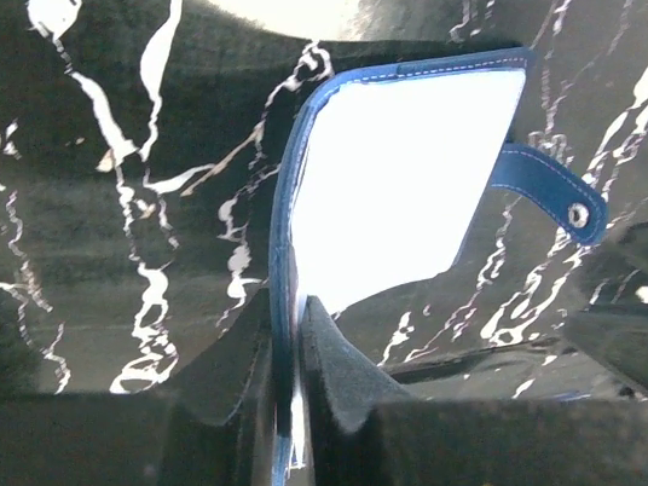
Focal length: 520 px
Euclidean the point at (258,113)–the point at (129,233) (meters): 0.062
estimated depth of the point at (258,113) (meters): 0.165
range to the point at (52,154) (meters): 0.149
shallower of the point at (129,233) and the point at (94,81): point at (94,81)
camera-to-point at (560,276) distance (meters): 0.302
